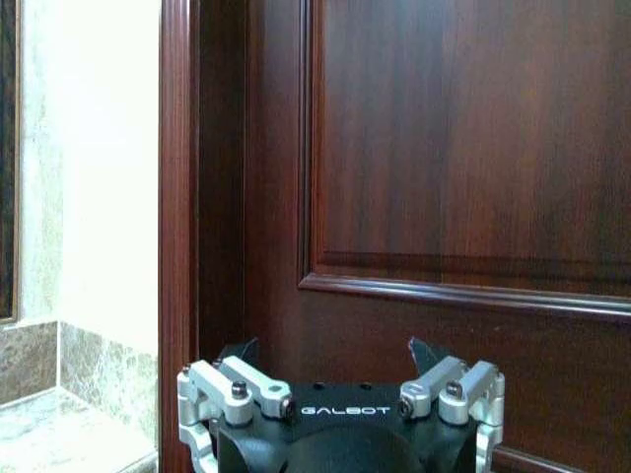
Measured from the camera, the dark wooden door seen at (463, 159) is 41cm away.
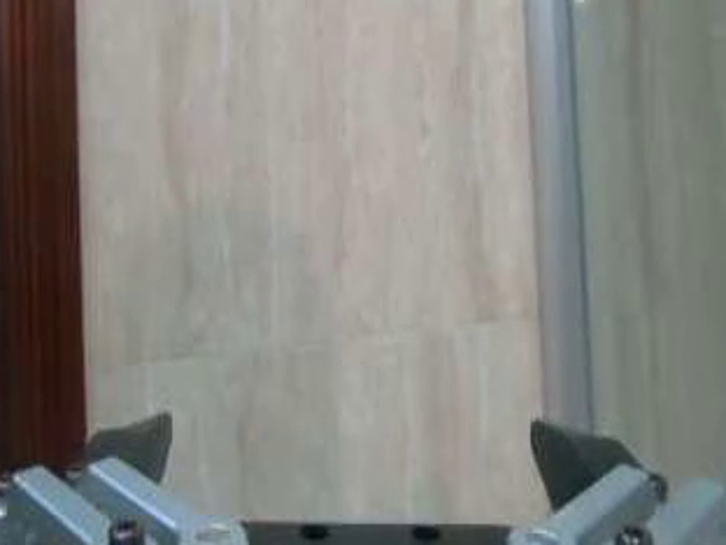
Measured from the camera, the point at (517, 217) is 87cm away.
